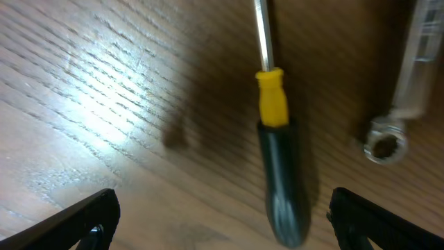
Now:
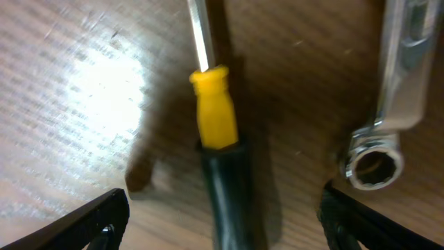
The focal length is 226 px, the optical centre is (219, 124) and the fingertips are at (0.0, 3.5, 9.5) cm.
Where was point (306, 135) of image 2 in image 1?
[335, 121]
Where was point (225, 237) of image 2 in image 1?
[277, 195]
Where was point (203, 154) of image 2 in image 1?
[262, 130]
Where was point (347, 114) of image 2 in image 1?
[367, 106]
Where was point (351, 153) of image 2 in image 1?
[369, 135]
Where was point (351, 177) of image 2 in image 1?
[368, 153]
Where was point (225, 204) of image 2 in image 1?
[278, 170]
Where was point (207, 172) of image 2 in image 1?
[264, 144]
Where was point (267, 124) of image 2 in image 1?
[307, 112]
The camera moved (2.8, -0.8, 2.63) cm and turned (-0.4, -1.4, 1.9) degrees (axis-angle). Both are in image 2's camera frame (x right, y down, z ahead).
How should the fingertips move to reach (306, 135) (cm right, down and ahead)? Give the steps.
In image 1: (335, 121)
Lens distortion: small
Corrected for the turn = (335, 121) rotated by (0.4, 1.4, -1.9) degrees = (342, 115)
Parallax in x = 342 - 306 = 36 px
Pixels from centre = 342 - 219 = 123 px
Depth = (focal length * move right - pixels from centre * move ahead) / parallax = (226 * 2.8 - 123 * 2.63) / 36 = (632.8 - 323.49) / 36 = 309.31 / 36 = 8.6 cm
Right of the camera = (x - centre x) * depth / focal length = (306 - 219) * 8.6 / 226 = 3.3 cm
Down from the camera = (y - centre y) * depth / focal length = (135 - 124) * 8.6 / 226 = 0.4 cm
From the fingertips = (right, down, depth) - fingertips = (3.3, 0.4, 8.6) - (0.0, 3.5, 9.5) = (3.3, -3.1, -0.9) cm
Between the fingers? no
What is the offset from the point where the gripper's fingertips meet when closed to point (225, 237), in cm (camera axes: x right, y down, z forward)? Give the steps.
In image 1: (277, 195)
Lens distortion: small
Corrected for the turn = (277, 195) rotated by (0.4, 1.4, -1.9) degrees = (285, 192)
Parallax in x = 285 - 225 = 60 px
Pixels from centre = 285 - 219 = 66 px
Depth = (focal length * move right - pixels from centre * move ahead) / parallax = (226 * 2.8 - 66 * 2.63) / 60 = (632.8 - 173.58) / 60 = 459.22 / 60 = 7.7 cm
Right of the camera = (x - centre x) * depth / focal length = (225 - 219) * 7.7 / 226 = 0.2 cm
Down from the camera = (y - centre y) * depth / focal length = (237 - 124) * 7.7 / 226 = 3.9 cm
From the fingertips = (right, down, depth) - fingertips = (0.2, 3.9, 7.7) - (0.0, 3.5, 9.5) = (0.2, 0.4, -1.8) cm
Between the fingers? yes
